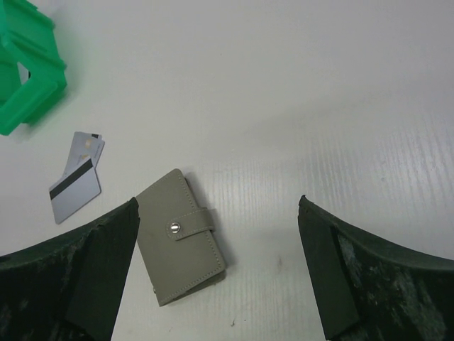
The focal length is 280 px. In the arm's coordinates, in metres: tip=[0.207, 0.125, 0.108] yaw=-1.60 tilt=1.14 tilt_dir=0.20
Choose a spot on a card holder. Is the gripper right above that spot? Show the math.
Card holder: at (183, 261)
Spot straight below the gripper: (272, 217)
Error right in the image ~ -0.078 m
Error up in the image ~ -0.036 m
Image right, in the arm's axes = (cos(yaw), sin(yaw)) = (cos(-1.60), sin(-1.60)) = (-0.029, -1.000)
Image up, in the arm's axes = (-sin(yaw), cos(yaw)) = (1.000, -0.029)
Move = error right * image right + error up * image up = -0.078 * (-0.029, -1.000) + (-0.036) * (1.000, -0.029) = (-0.034, 0.079) m
Goal = tip + move = (0.207, 0.125) + (-0.034, 0.079) = (0.173, 0.204) m
Distance to move = sqrt((-0.034)**2 + 0.079**2) = 0.086 m
Lined up (within 0.02 m)? 0.086 >= 0.02, so no
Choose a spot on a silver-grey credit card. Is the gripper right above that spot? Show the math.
Silver-grey credit card: at (78, 187)
Spot straight below the gripper: (272, 217)
Error right in the image ~ -0.246 m
Error up in the image ~ 0.045 m
Image right, in the arm's axes = (cos(yaw), sin(yaw)) = (cos(-1.60), sin(-1.60)) = (-0.029, -1.000)
Image up, in the arm's axes = (-sin(yaw), cos(yaw)) = (1.000, -0.029)
Move = error right * image right + error up * image up = -0.246 * (-0.029, -1.000) + 0.045 * (1.000, -0.029) = (0.052, 0.245) m
Goal = tip + move = (0.207, 0.125) + (0.052, 0.245) = (0.259, 0.370) m
Distance to move = sqrt(0.052**2 + 0.245**2) = 0.250 m
Lined up (within 0.02 m)? 0.250 >= 0.02, so no
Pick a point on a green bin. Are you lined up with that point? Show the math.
Green bin: at (29, 45)
Spot straight below the gripper: (272, 217)
Error right in the image ~ -0.291 m
Error up in the image ~ 0.223 m
Image right, in the arm's axes = (cos(yaw), sin(yaw)) = (cos(-1.60), sin(-1.60)) = (-0.029, -1.000)
Image up, in the arm's axes = (-sin(yaw), cos(yaw)) = (1.000, -0.029)
Move = error right * image right + error up * image up = -0.291 * (-0.029, -1.000) + 0.223 * (1.000, -0.029) = (0.231, 0.285) m
Goal = tip + move = (0.207, 0.125) + (0.231, 0.285) = (0.438, 0.410) m
Distance to move = sqrt(0.231**2 + 0.285**2) = 0.367 m
Lined up (within 0.02 m)? 0.367 >= 0.02, so no
